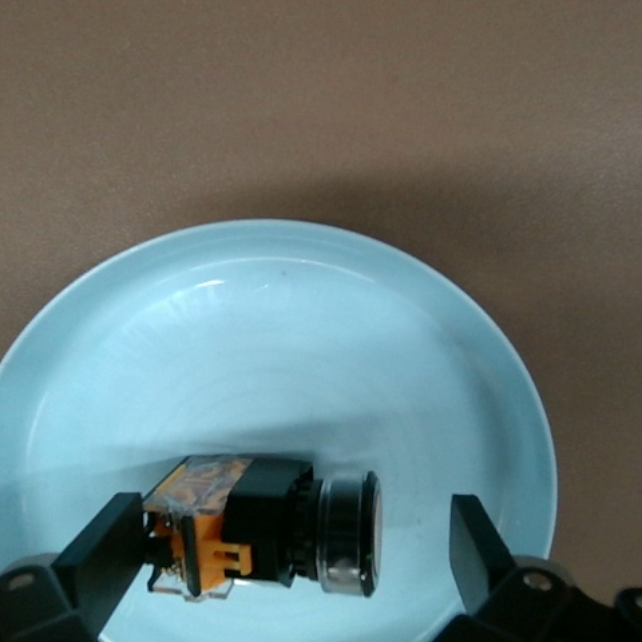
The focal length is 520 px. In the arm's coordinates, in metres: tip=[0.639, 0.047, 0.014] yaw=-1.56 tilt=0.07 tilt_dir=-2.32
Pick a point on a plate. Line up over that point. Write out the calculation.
Plate: pixel (286, 337)
Spot straight below the gripper: (298, 522)
Offset right in the image: about -0.001 m
Offset up in the image: about 0.058 m
Image right, in the arm's axes = (cos(yaw), sin(yaw)) = (cos(-1.56), sin(-1.56)) = (0.011, -1.000)
Image up, in the arm's axes = (-sin(yaw), cos(yaw)) = (1.000, 0.011)
Move = offset right * image right + offset up * image up = -0.001 * (0.011, -1.000) + 0.058 * (1.000, 0.011) = (0.058, 0.002) m
New position = tip + move = (0.639, 0.047) + (0.058, 0.002) = (0.697, 0.049) m
Distance to move = sqrt(0.058^2 + 0.002^2) = 0.058 m
Lined up before the move (within 0.02 m)? 0.058 >= 0.02, so no
